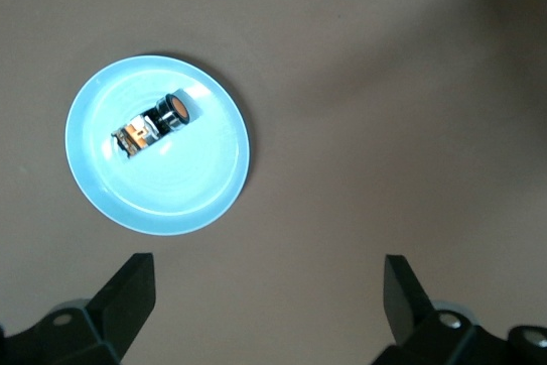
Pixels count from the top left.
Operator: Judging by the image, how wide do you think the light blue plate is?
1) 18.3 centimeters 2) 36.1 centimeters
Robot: 1)
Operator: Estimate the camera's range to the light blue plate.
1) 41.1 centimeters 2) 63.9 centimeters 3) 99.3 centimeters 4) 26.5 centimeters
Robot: 1)
